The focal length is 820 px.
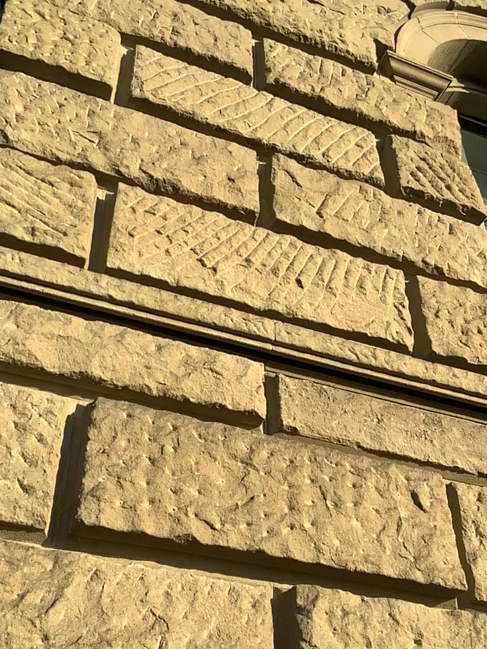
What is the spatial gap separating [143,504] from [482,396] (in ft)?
4.97

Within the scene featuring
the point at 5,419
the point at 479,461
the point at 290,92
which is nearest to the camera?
the point at 5,419

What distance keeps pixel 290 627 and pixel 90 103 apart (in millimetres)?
2242

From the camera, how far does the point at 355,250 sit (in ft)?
11.3

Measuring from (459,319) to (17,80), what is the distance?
6.72 ft

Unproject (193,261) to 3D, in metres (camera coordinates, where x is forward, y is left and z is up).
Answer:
(3.06, 0.18, 0.23)

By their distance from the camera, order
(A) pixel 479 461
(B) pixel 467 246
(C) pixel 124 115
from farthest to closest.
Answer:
(B) pixel 467 246
(C) pixel 124 115
(A) pixel 479 461

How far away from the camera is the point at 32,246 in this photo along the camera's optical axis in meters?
2.79

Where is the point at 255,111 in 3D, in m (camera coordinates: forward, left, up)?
(3.86, -0.06, 0.99)

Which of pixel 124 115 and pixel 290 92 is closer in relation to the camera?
pixel 124 115

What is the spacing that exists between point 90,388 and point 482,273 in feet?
6.45

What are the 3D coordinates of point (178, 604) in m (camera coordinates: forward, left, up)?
(2.17, 0.17, -0.75)

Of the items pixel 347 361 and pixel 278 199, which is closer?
pixel 347 361

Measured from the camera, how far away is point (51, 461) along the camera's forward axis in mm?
2316

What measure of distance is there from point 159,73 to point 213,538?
88.9 inches

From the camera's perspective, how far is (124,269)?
291cm

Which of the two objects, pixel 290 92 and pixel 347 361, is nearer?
pixel 347 361

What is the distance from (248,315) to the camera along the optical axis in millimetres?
2984

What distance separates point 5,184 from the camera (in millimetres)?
2887

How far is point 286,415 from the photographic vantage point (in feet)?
9.25

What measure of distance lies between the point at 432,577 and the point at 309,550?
0.43 m

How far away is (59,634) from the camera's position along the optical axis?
6.47 ft

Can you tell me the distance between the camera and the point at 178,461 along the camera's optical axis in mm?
2432
